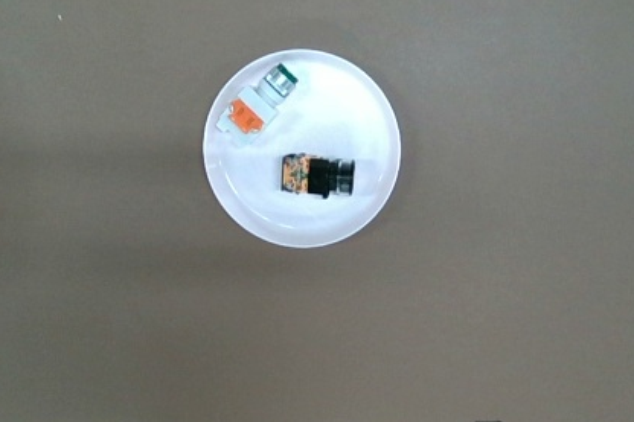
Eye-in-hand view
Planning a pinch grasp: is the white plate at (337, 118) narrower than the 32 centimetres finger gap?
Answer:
Yes.
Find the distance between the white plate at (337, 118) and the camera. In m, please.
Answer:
0.557 metres.
